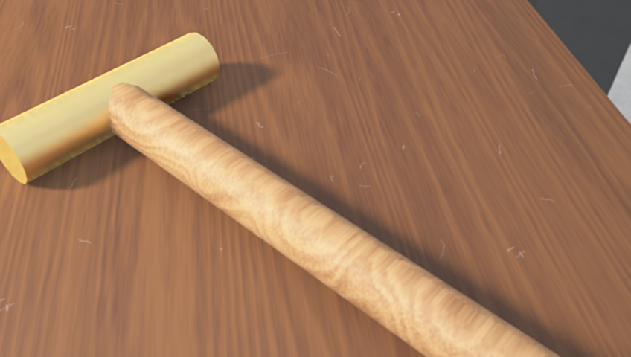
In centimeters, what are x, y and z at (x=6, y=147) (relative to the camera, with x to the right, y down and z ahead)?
(-13.0, -1.3, 26.1)

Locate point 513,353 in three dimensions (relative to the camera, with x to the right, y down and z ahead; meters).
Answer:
(0.061, 0.054, 0.192)

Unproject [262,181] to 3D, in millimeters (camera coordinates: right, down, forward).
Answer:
(-21, 1, 244)

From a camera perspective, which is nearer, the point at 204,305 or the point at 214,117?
the point at 204,305

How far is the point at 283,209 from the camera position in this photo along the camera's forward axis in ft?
0.772

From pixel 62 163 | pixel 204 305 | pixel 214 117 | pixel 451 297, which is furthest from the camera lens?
pixel 214 117

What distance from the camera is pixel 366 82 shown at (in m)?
0.341

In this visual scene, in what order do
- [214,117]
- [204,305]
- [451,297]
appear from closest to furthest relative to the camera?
[451,297]
[204,305]
[214,117]

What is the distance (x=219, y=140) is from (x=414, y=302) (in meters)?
0.109

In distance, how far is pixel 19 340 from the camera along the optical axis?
0.218 m

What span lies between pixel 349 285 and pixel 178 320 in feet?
0.208

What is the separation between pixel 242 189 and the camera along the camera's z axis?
244 millimetres

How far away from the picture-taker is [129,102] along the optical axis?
0.916ft

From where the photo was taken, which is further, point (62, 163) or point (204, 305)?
point (62, 163)

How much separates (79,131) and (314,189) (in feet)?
0.350

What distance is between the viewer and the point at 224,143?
10.36 inches

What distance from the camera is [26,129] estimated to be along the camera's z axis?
262 millimetres

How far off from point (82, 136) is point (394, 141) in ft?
0.474

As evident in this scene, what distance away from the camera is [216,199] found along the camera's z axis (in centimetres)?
25.2

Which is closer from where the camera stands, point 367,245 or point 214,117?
point 367,245

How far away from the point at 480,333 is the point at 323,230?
65 millimetres

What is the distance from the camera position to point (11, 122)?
26.3 cm

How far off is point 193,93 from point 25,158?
0.314 feet
